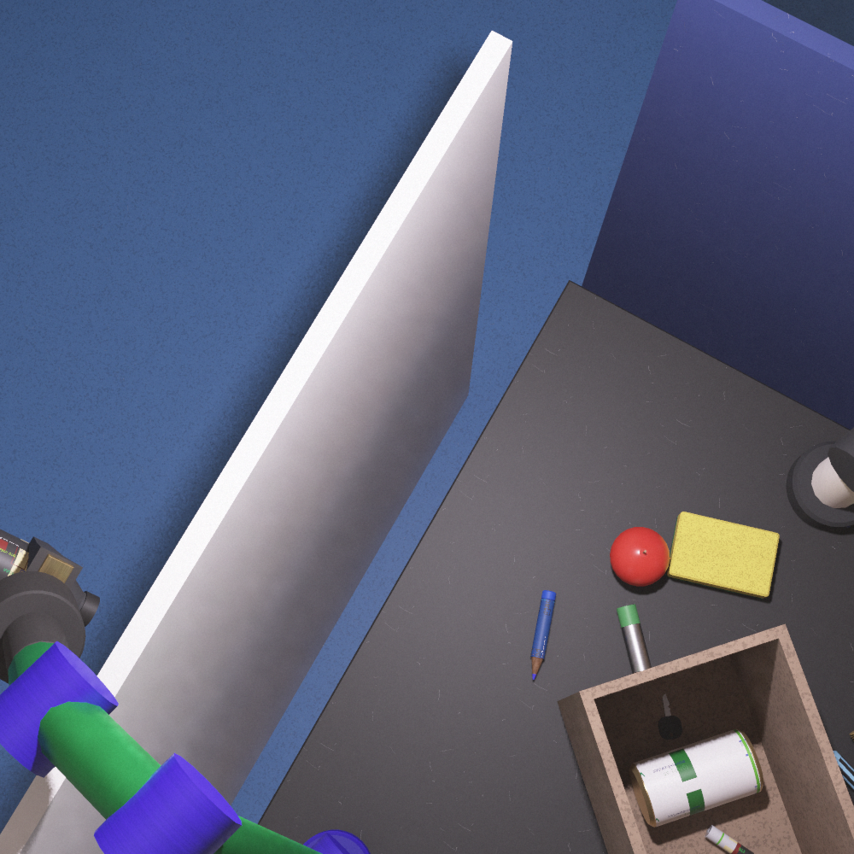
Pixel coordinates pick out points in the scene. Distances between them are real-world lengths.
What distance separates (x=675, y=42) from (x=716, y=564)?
1.783 feet

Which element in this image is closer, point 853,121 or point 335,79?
point 853,121

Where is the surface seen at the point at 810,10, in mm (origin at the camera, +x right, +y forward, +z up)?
(682, 2549, 739)

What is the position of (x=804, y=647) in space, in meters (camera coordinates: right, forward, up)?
(0.403, 1.530, -0.235)

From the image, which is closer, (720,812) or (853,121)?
(853,121)

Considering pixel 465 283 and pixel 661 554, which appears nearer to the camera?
pixel 661 554

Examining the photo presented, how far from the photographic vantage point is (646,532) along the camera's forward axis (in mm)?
1508

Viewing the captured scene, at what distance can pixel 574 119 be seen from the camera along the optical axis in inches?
98.44

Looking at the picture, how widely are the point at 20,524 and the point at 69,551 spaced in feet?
0.303

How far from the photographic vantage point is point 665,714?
150.8cm

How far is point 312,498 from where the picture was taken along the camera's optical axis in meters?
1.463

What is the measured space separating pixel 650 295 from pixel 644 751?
67.4 cm

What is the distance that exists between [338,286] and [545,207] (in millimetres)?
1353

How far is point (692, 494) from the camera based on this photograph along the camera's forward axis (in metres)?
1.567

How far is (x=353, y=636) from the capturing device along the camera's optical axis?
7.533 feet

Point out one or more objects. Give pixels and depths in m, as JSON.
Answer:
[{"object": "key", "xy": [669, 722], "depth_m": 1.505}, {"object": "can", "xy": [696, 777], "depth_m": 1.432}]

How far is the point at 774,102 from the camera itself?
1337 mm

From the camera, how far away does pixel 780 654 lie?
1326mm
